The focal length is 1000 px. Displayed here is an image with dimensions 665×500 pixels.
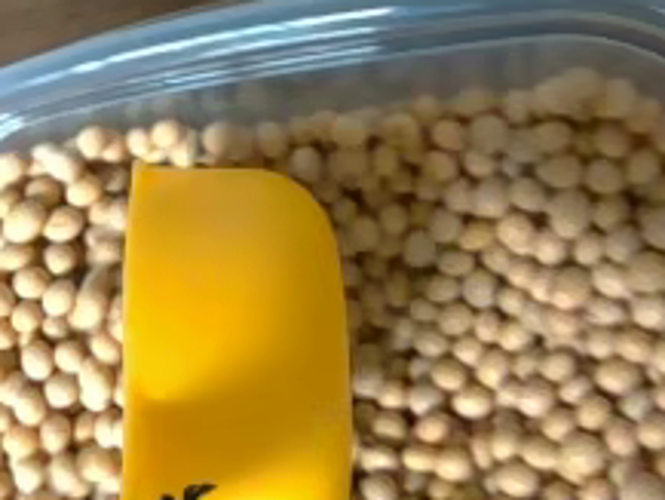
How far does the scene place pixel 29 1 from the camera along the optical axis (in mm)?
250

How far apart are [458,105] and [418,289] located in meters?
0.03

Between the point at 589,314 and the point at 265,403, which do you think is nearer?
the point at 265,403

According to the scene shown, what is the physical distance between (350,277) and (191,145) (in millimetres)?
37

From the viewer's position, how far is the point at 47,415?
180mm

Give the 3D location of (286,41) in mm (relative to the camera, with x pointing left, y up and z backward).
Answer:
(8, 35, -169)

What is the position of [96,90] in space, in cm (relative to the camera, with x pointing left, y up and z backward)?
(4.2, 2.8, -17.3)

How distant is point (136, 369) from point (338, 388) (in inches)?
1.11

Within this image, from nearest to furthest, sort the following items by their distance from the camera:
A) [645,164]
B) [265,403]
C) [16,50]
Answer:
[265,403], [645,164], [16,50]

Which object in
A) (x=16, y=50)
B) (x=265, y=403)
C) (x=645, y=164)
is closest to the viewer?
(x=265, y=403)

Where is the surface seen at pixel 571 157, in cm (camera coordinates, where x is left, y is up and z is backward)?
(-3.8, 1.5, -17.6)

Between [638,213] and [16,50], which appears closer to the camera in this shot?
[638,213]

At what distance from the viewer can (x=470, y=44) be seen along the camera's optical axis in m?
0.16

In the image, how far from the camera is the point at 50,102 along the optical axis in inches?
6.82

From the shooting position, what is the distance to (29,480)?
7.01 inches

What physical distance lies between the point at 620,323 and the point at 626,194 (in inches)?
0.83

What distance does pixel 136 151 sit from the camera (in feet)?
0.58

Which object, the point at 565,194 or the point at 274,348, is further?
the point at 565,194

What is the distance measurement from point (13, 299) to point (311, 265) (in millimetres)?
68

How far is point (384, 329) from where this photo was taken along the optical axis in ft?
0.59

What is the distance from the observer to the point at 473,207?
6.99 inches

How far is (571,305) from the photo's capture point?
0.17 meters

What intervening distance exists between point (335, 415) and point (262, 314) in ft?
0.06
